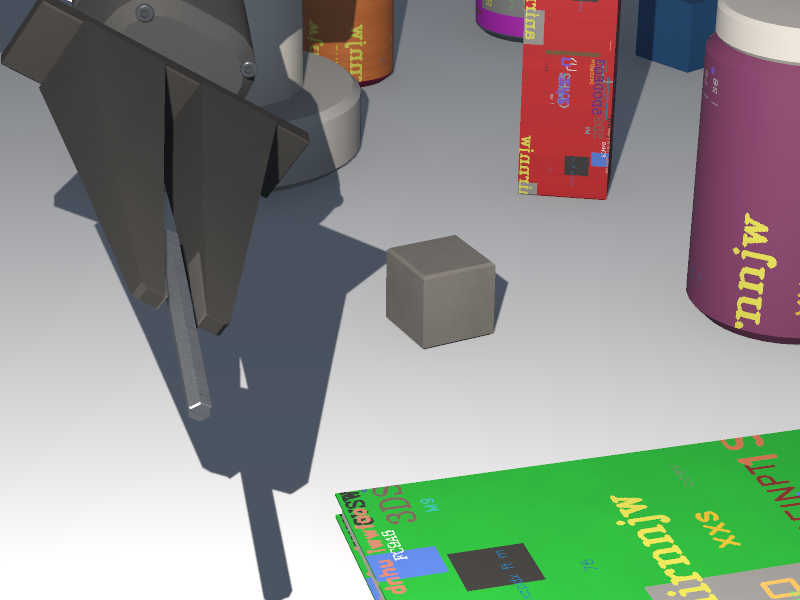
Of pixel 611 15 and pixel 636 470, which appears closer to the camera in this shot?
pixel 636 470

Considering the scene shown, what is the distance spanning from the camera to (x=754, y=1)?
2.530 ft

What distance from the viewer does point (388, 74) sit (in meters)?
1.087

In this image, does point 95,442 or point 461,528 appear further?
point 95,442

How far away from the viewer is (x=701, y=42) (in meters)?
1.107

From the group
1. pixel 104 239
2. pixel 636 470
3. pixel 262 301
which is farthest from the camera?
pixel 104 239

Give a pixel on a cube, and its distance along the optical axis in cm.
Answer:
(440,291), 78.0 cm

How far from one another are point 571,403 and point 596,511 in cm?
9.5

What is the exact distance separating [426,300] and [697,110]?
12.95 inches

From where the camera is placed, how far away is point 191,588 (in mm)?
632

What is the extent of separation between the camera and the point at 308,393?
0.754m

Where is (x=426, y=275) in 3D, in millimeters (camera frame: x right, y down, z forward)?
(11, -10, 775)

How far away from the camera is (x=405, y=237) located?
892 millimetres

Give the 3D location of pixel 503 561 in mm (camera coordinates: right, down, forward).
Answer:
(34, 85, 630)

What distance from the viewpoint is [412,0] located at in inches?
48.53

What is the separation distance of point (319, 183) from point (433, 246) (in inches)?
6.42

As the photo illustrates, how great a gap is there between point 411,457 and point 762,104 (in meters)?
0.197

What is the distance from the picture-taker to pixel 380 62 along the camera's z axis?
1077mm
